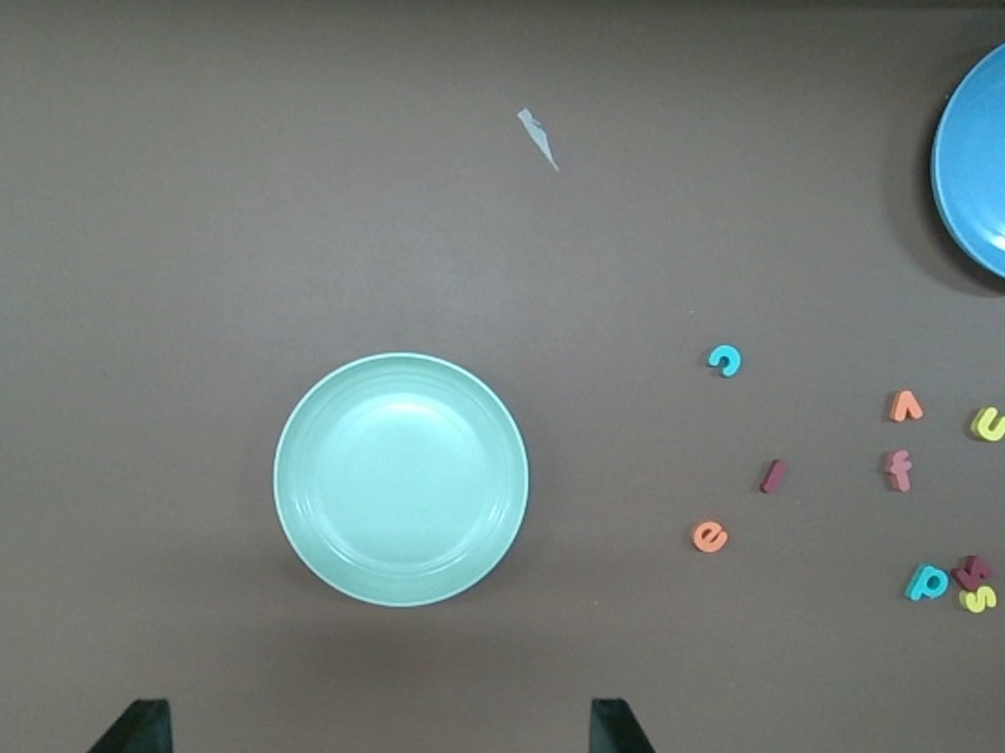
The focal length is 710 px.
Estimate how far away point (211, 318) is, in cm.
56.2
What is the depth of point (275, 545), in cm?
57.6
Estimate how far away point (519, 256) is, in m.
0.561
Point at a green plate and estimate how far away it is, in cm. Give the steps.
Pixel: (401, 479)
Edge pixels: (273, 479), (528, 479)
Apparent size = 528 - 273 = 255 px
Physical size: about 19.8 cm
Distance = focal length * physical size / apparent size = 710 * 19.8 / 255 = 55.1 cm
